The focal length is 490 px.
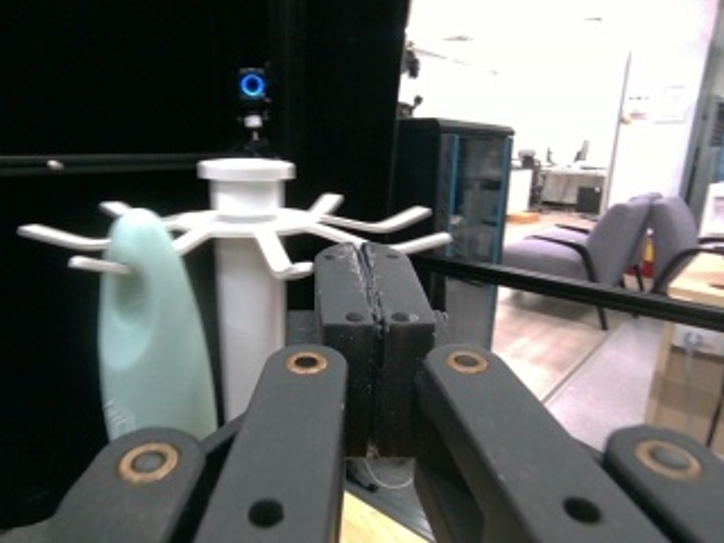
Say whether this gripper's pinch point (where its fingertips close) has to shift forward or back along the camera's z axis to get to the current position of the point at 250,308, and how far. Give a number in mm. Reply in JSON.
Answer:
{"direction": "forward", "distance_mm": 28}

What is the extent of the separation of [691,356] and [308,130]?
116.2cm

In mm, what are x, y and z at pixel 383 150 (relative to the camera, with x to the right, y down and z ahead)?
(54, -318, 1300)

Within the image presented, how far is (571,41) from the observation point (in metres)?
4.40

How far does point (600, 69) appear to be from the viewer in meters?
4.30

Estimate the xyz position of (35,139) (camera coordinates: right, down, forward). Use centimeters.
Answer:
(-65.8, -26.7, 94.1)

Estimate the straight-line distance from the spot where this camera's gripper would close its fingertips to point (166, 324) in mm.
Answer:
62

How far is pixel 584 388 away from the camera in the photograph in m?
2.29

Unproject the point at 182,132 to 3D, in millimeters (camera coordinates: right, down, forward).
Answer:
(-449, -347, 1196)

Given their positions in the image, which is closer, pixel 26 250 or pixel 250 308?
pixel 250 308

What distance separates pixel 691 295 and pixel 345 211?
88.5 centimetres

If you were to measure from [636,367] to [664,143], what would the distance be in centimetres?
237.7

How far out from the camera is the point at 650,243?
311.6 cm

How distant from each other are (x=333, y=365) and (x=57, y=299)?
1203mm

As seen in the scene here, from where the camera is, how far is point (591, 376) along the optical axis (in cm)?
240.6

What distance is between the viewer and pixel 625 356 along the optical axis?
104.09 inches

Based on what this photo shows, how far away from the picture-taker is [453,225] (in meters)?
1.60

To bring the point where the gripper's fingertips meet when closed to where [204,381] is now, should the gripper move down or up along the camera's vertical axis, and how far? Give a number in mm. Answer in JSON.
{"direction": "down", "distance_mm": 26}

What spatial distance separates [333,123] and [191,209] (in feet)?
1.49

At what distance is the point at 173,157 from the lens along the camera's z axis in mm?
1154

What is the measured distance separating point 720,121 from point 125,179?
13.882ft

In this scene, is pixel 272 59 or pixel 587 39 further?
pixel 587 39

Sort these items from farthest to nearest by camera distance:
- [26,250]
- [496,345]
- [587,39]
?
[587,39] > [496,345] > [26,250]

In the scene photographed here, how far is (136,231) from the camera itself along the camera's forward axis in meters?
0.13

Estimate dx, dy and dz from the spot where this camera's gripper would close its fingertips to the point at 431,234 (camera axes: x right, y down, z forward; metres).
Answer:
(0.200, -0.117, 1.364)

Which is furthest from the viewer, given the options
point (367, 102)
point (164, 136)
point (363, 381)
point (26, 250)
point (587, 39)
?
point (587, 39)

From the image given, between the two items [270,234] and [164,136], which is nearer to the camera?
[270,234]
